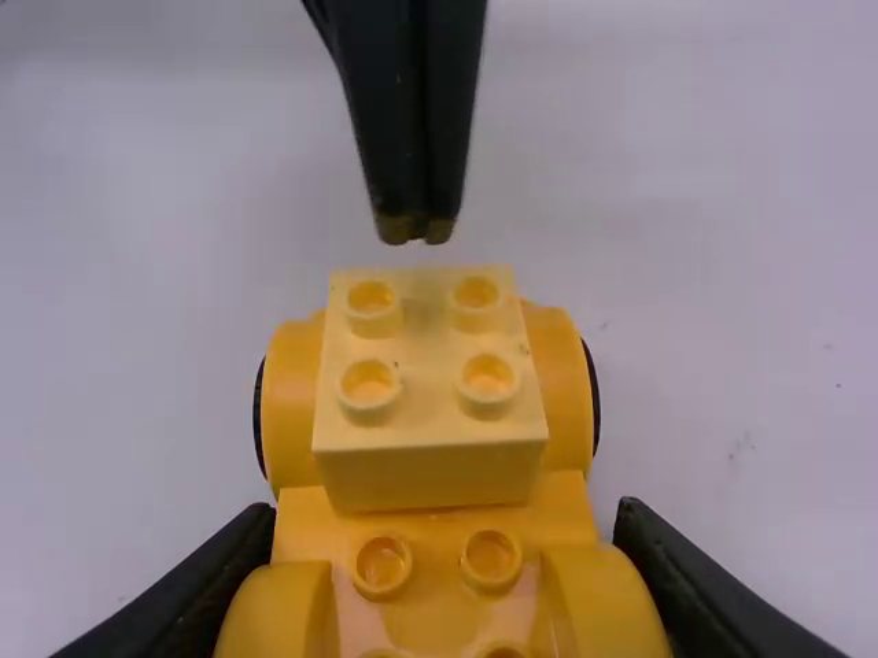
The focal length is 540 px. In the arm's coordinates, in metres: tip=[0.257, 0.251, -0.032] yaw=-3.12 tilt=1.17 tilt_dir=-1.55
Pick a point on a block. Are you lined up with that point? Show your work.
Block: pixel (431, 417)
Going straight down, the gripper lands at: (444, 532)
Error right in the picture ≈ -0.001 m
Error up in the picture ≈ 0.003 m
Picture right, in the arm's axes = (cos(yaw), sin(yaw)) = (cos(-3.12), sin(-3.12)) = (-1.000, -0.022)
Picture up, in the arm's axes = (-sin(yaw), cos(yaw)) = (0.022, -1.000)
Move = error right × picture right + error up × picture up = -0.001 × (-1.000, -0.022) + 0.003 × (0.022, -1.000) = (0.001, -0.003) m
Target = tip + move = (0.257, 0.251) + (0.001, -0.003) = (0.258, 0.248) m
Distance to move = √(0.001² + (-0.003)²) = 0.003 m
Lined up (within 0.02 m)? 0.003 < 0.02, so yes
